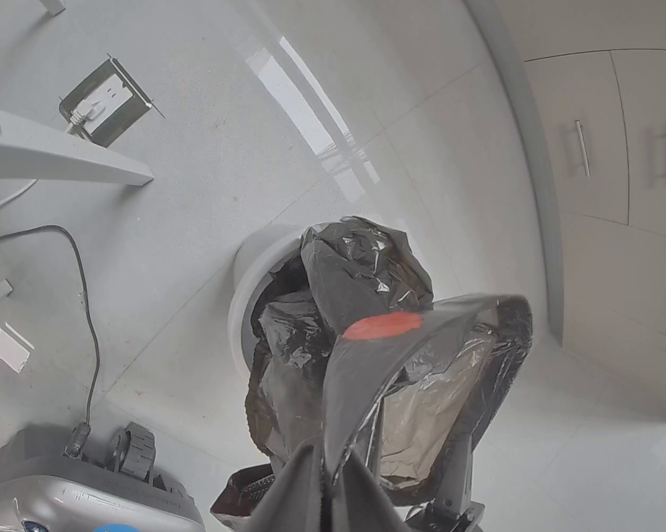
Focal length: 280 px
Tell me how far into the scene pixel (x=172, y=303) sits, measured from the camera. About 0.446 meters from the camera.
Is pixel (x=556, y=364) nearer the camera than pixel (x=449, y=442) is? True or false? false
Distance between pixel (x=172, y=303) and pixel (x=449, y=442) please Close to 0.472 meters.
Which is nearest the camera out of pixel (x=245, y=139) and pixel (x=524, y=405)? Pixel (x=245, y=139) is in front.
